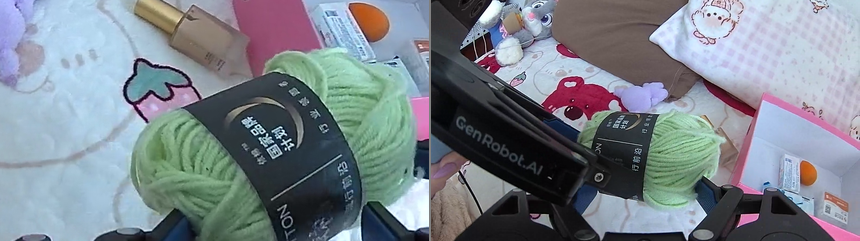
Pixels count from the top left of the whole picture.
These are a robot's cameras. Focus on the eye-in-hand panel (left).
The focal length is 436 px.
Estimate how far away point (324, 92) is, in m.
0.160
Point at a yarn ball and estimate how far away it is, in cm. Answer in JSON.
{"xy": [274, 163], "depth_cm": 13.7}
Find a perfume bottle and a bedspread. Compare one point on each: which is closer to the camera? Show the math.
Perfume bottle: pixel (191, 33), depth ≈ 37.7 cm
Bedspread: pixel (59, 123), depth ≈ 30.9 cm
Depths: 30.9 < 37.7
Answer: bedspread
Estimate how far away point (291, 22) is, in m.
0.337
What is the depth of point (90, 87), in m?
0.335
